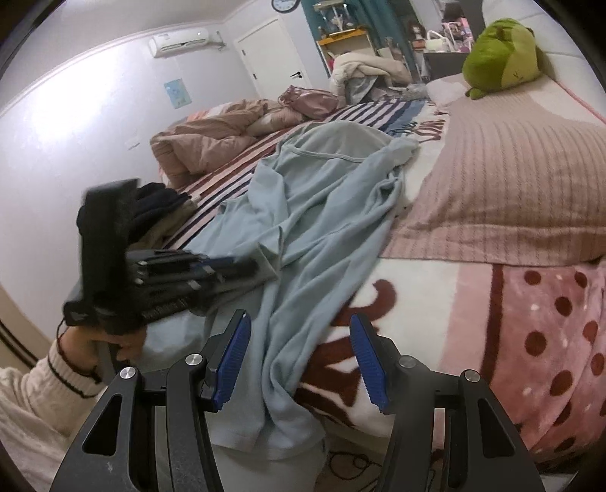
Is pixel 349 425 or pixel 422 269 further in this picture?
pixel 422 269

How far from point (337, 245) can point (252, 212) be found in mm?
210

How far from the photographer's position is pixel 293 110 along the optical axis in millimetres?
1061

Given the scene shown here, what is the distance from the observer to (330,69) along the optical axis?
2082mm

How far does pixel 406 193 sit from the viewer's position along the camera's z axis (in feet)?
0.929

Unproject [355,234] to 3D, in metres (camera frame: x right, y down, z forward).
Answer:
(0.058, -0.023, 0.230)

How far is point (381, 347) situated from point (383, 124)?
0.750 meters

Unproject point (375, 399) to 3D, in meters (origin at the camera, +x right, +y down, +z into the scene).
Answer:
(0.030, 0.055, 0.075)

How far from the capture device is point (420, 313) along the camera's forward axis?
0.154 m

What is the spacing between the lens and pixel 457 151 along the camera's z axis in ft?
0.617

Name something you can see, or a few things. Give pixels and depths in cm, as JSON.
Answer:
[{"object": "bed", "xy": [436, 303], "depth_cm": 15.3}]

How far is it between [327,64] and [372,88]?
4.113 ft

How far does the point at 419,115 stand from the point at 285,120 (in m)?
0.717

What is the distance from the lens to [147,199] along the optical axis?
1.432ft

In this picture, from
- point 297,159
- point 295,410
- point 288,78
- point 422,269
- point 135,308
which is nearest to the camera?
point 135,308

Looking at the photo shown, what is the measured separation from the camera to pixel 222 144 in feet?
2.948

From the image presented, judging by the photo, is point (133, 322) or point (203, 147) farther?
point (203, 147)

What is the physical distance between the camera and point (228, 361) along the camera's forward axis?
3.30 inches
